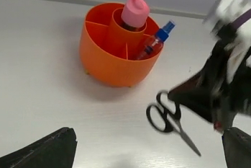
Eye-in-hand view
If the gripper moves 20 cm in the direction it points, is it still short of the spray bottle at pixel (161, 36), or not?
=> Yes.
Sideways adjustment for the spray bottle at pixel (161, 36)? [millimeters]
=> 11 right
